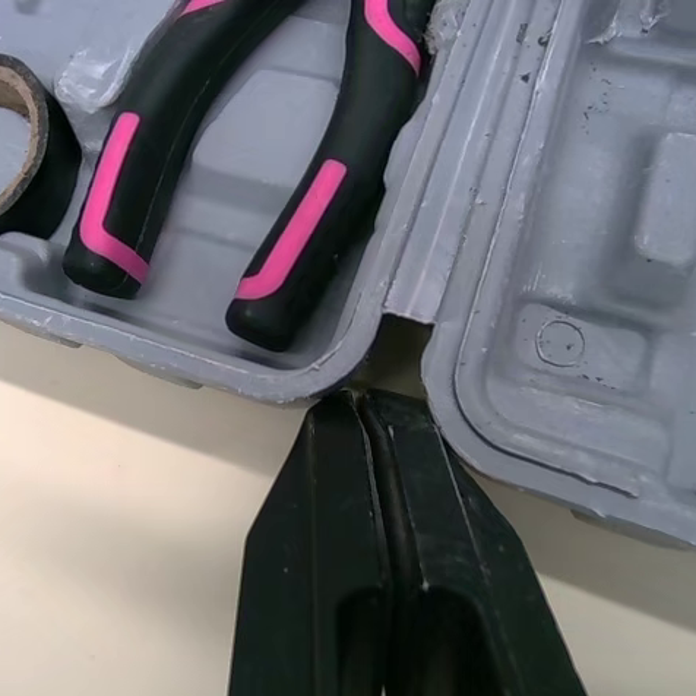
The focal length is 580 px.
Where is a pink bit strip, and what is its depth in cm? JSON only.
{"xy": [268, 281], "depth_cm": 8.9}
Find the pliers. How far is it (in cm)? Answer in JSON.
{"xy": [186, 66], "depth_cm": 10.9}
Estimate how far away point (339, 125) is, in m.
0.098
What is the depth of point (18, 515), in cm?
10.6
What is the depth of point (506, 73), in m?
0.093
